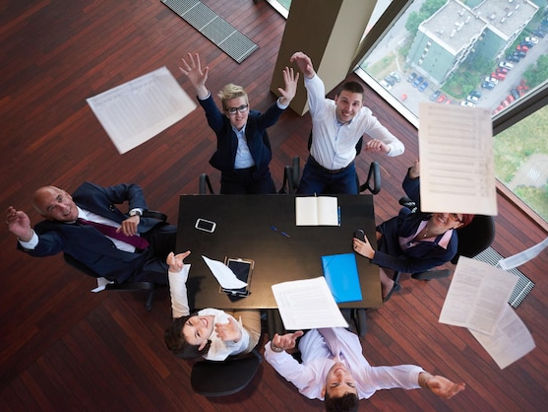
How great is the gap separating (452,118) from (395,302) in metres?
1.81

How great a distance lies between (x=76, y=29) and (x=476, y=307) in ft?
14.3

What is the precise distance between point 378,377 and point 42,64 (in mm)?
4105

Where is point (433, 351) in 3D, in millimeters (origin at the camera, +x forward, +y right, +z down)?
(2893, 1220, 1109)

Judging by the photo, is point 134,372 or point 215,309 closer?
point 215,309

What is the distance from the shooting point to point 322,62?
9.90ft

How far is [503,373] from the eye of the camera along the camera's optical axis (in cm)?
285

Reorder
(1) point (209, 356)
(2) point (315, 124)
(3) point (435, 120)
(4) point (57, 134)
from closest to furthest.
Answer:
1. (3) point (435, 120)
2. (1) point (209, 356)
3. (2) point (315, 124)
4. (4) point (57, 134)

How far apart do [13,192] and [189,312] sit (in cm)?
228

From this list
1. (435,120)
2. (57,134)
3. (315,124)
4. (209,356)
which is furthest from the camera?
(57,134)

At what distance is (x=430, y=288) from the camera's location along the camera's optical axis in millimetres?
3087

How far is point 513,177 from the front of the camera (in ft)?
11.2

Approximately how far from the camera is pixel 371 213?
229 cm

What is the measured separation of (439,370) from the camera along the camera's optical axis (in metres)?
2.84

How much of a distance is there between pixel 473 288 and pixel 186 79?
3.17 m

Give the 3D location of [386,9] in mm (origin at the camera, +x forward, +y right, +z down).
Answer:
(3001, 889, -1554)

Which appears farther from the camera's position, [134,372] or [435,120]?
[134,372]

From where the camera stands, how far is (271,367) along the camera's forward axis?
9.20 feet

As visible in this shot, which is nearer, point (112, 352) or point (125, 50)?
point (112, 352)

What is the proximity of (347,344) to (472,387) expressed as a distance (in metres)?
1.27

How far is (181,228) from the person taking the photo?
2.25 meters

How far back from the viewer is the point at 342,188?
2.81m

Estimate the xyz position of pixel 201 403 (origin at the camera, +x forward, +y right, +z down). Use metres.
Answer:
(2.73, -0.52, 1.41)
